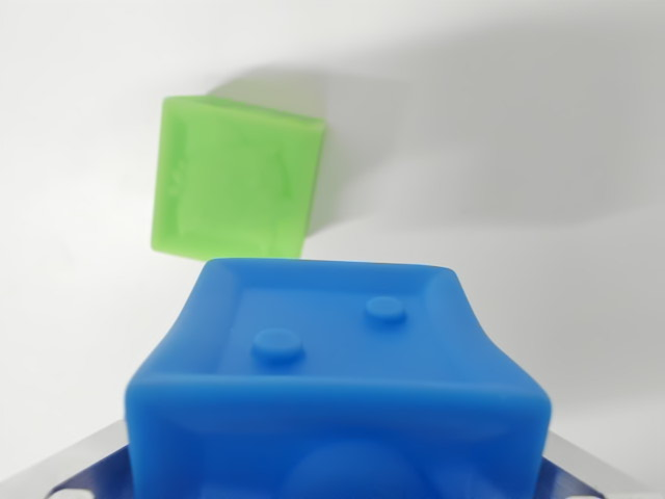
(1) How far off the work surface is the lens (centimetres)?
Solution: It's 23.3 centimetres up.
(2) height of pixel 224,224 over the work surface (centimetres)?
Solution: It's 5.0 centimetres up.
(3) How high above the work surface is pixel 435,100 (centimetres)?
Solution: It's 0.0 centimetres up.
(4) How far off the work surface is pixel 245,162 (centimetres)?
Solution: It's 5.0 centimetres up.
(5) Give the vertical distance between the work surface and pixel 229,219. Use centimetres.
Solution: It's 5.0 centimetres up.
